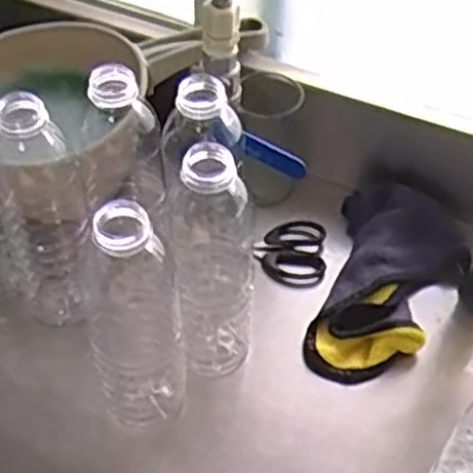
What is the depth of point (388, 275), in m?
0.60
